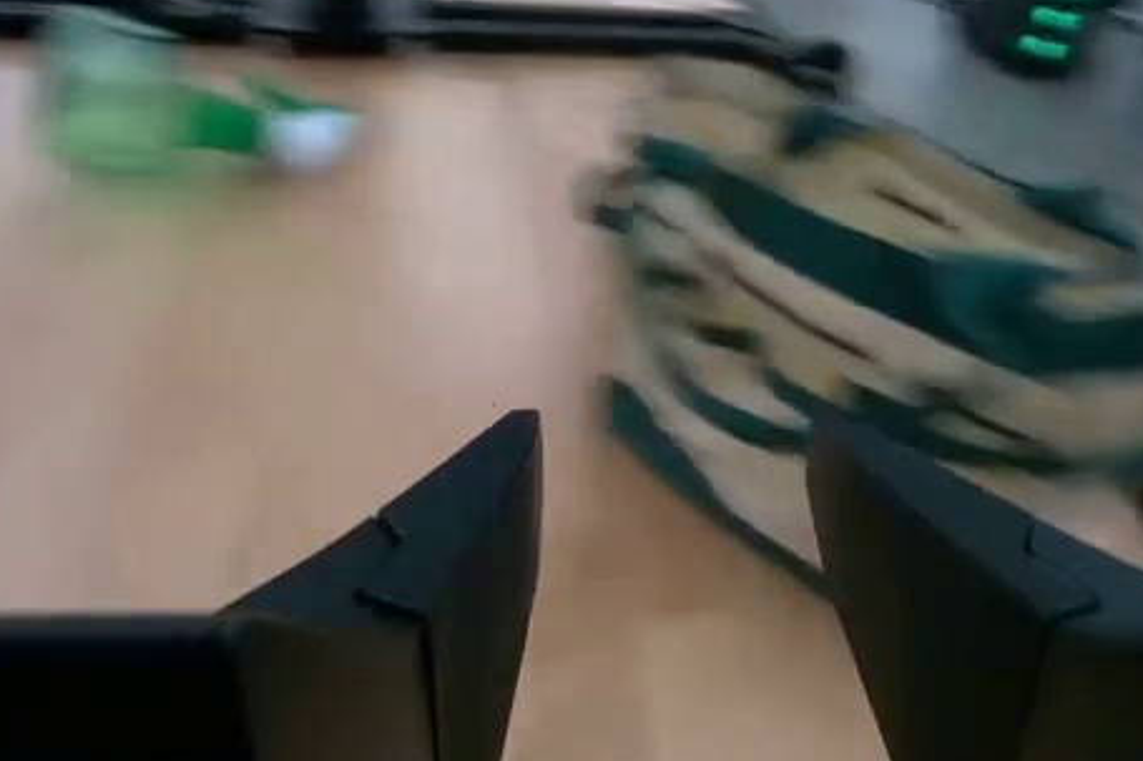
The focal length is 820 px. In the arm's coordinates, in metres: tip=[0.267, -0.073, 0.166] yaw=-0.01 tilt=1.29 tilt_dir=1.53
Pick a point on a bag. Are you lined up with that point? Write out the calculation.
Bag: pixel (928, 295)
Going straight down, the gripper lands: below the image
Offset right in the image: about 0.080 m
Offset up in the image: about 0.105 m
Image right, in the arm's axes = (cos(yaw), sin(yaw)) = (cos(-0.01), sin(-0.01)) = (1.000, -0.010)
Image up, in the arm's axes = (-sin(yaw), cos(yaw)) = (0.010, 1.000)
Move = offset right * image right + offset up * image up = 0.080 * (1.000, -0.010) + 0.105 * (0.010, 1.000) = (0.081, 0.104) m
Target = tip + move = (0.267, -0.073) + (0.081, 0.104) = (0.348, 0.031) m
Length of the move = sqrt(0.081^2 + 0.104^2) = 0.132 m
Lined up (within 0.02 m)? 0.132 >= 0.02, so no
